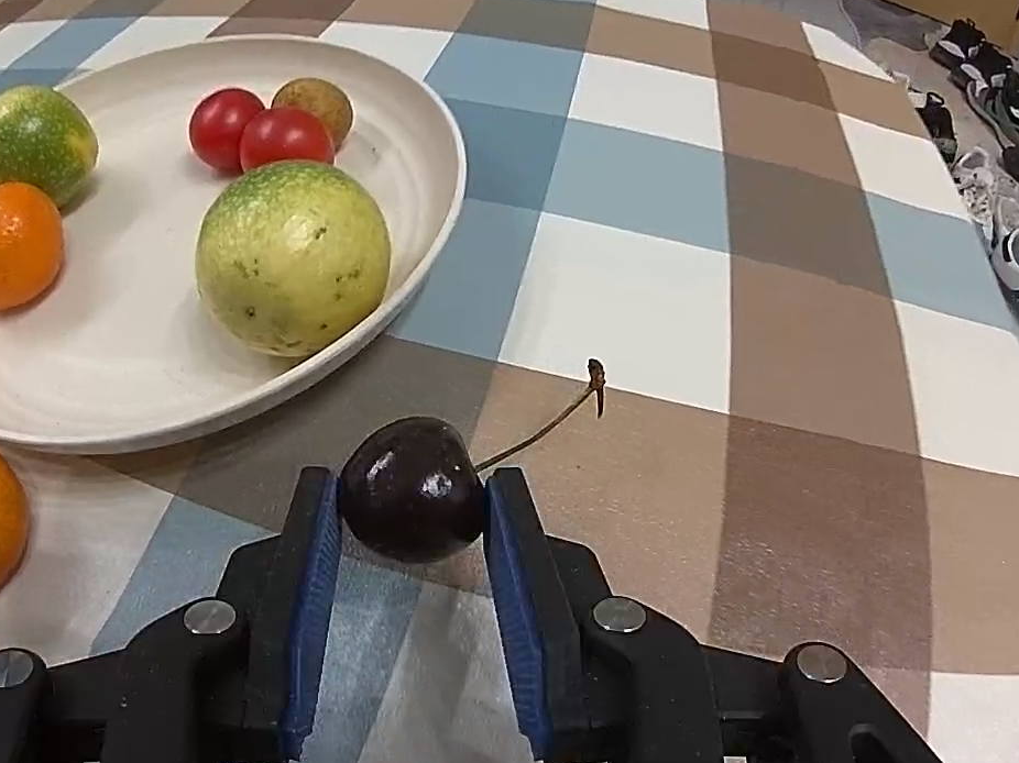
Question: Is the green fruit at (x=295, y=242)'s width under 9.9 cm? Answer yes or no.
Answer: yes

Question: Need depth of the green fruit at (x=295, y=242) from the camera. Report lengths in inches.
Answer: 6.5 in from the camera.

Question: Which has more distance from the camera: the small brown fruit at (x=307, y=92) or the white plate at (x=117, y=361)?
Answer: The small brown fruit sits farther back.

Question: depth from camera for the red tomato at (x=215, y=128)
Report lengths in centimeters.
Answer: It's roughly 24.4 cm from the lens.

